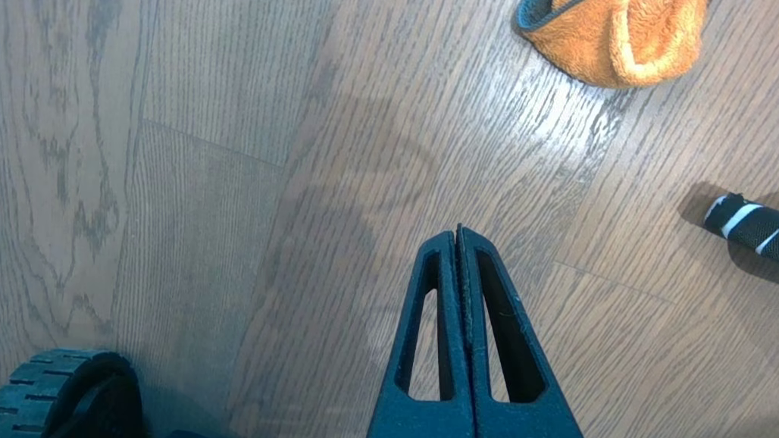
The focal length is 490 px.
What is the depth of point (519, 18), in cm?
35.8
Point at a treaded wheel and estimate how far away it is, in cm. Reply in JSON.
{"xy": [35, 402], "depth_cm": 38.8}
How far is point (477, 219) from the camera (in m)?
0.429
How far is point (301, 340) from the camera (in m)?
0.478
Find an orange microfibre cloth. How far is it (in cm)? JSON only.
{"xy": [617, 37], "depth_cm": 33.0}
